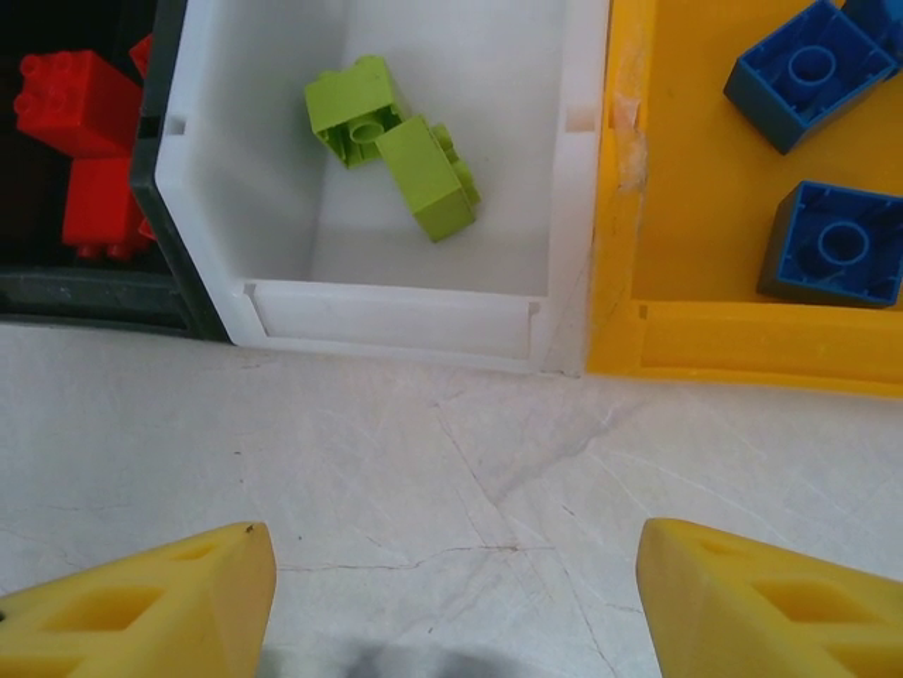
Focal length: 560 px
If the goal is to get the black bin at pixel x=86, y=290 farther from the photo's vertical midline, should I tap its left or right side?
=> Right.
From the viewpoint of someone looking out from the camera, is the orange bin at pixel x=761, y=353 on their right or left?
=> Right.
